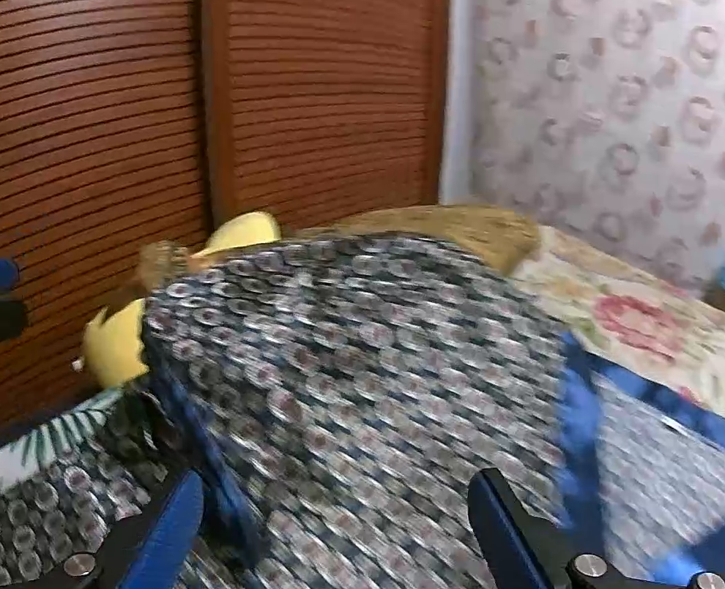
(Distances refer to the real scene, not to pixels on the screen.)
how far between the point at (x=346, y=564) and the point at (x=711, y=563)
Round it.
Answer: 0.23 meters
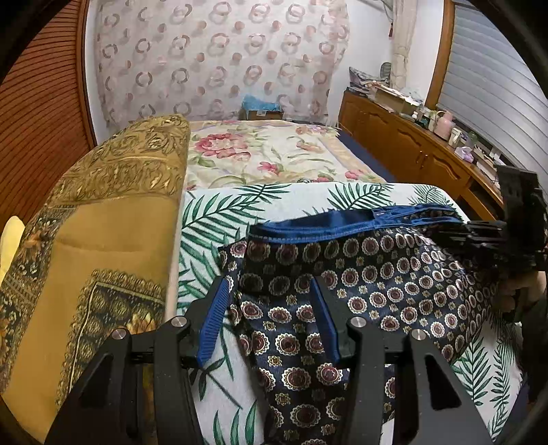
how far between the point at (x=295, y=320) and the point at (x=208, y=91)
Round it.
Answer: 1.97 meters
